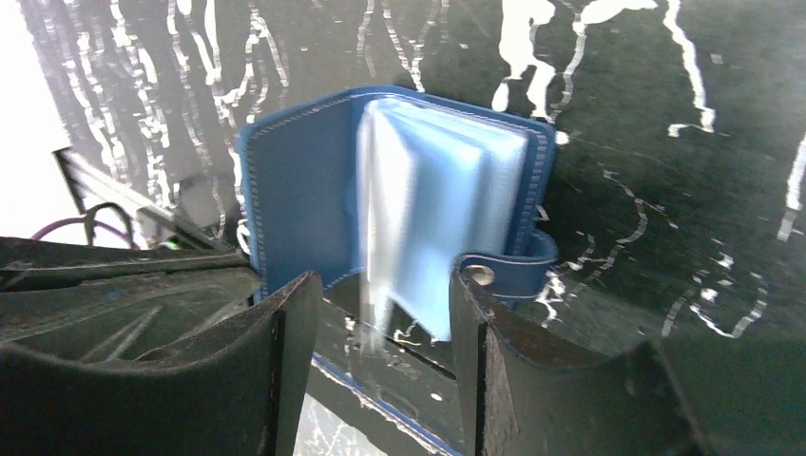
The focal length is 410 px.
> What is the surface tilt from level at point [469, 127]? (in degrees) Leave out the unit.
49
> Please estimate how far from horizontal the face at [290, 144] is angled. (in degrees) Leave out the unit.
80
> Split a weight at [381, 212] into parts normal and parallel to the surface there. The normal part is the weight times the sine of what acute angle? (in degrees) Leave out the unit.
81
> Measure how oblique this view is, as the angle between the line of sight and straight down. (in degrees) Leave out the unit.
45
